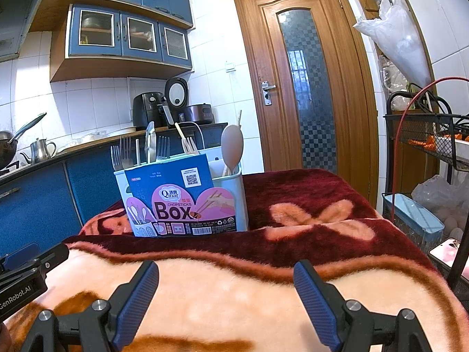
1. the spoon seen at x=231, y=138 broader than 5.3 centimeters
Format: JSON
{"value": false}
